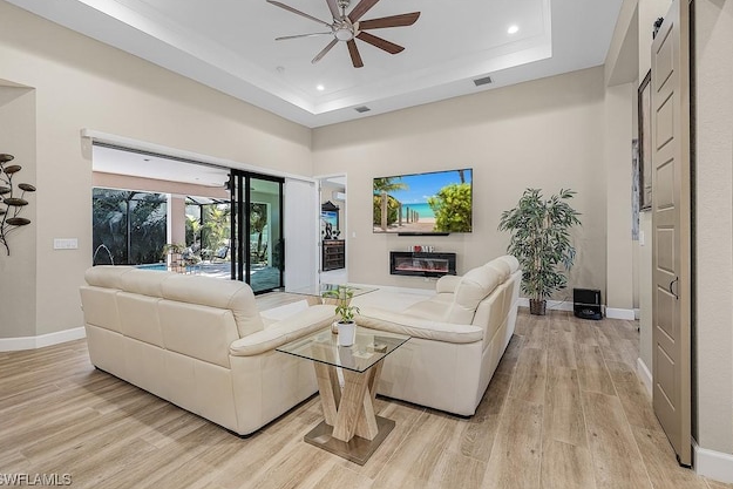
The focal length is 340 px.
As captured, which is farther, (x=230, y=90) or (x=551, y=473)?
(x=230, y=90)

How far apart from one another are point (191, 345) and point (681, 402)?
8.68 ft

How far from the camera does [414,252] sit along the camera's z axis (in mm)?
6319

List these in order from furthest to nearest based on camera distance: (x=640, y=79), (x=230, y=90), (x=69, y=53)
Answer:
(x=230, y=90), (x=69, y=53), (x=640, y=79)

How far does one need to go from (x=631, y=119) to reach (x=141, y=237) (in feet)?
35.5

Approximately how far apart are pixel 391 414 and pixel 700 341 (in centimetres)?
170

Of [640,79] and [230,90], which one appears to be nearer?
[640,79]

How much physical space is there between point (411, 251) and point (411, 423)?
441 centimetres

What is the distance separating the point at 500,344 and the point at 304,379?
5.26 feet

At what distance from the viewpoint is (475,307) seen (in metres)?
2.23

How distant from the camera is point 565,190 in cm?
501

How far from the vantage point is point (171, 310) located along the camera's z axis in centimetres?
213

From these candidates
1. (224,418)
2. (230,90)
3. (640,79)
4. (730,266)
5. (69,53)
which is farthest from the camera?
(230,90)

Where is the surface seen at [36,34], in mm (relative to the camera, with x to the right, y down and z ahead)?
(-3447, -2196, 3583)

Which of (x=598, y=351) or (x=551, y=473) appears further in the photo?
(x=598, y=351)

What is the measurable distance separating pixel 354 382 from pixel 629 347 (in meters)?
3.15

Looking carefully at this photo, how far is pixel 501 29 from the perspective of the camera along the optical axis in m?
4.44

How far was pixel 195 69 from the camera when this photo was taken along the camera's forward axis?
481 centimetres

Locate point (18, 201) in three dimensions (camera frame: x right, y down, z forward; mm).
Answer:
(-3542, -442, 3490)

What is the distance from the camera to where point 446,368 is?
2.18 metres

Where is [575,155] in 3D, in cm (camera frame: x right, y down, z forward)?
(305, -130, 503)

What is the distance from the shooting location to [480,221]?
574 centimetres

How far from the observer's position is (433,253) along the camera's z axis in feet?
20.0
